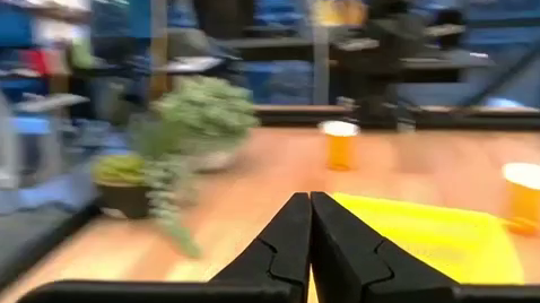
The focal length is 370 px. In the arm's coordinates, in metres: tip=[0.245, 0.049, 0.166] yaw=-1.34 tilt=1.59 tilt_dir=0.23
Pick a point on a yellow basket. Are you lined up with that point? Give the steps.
Yellow basket: pixel (455, 239)
Going straight down, the gripper lands: below the image
Gap right in the image ≈ 0.155 m
Gap up in the image ≈ 0.200 m
Image right, in the arm's axes = (cos(yaw), sin(yaw)) = (cos(-1.34), sin(-1.34)) = (0.229, -0.973)
Image up, in the arm's axes = (-sin(yaw), cos(yaw)) = (0.973, 0.229)
Move = gap right * image right + gap up * image up = 0.155 * (0.229, -0.973) + 0.200 * (0.973, 0.229) = (0.230, -0.105) m
New position = tip + move = (0.245, 0.049) + (0.230, -0.105) = (0.475, -0.056) m
Distance to move = sqrt(0.230^2 + (-0.105)^2) = 0.253 m
Lined up (within 0.02 m)? 0.253 >= 0.02, so no
